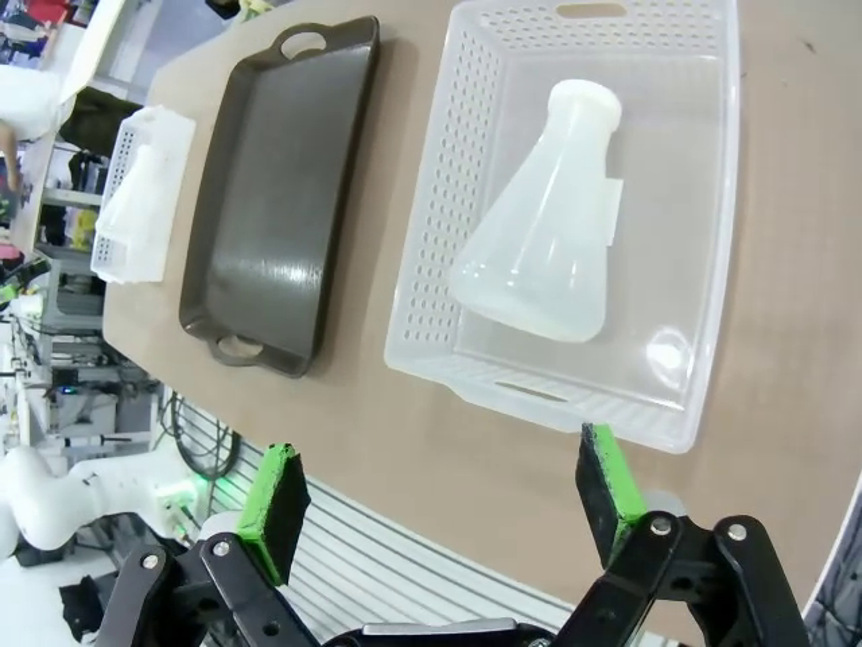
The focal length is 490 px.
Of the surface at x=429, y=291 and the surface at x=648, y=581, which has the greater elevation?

the surface at x=648, y=581

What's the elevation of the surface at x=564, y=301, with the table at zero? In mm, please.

62 millimeters

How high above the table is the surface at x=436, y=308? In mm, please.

35 millimeters

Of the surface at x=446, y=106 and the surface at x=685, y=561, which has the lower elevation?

the surface at x=446, y=106

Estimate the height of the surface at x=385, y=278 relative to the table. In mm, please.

0 millimeters

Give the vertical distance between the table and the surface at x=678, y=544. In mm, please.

220 millimeters

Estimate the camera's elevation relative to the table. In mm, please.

347 millimeters

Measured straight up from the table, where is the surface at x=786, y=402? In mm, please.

0 millimeters

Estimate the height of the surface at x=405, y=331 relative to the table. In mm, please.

64 millimeters

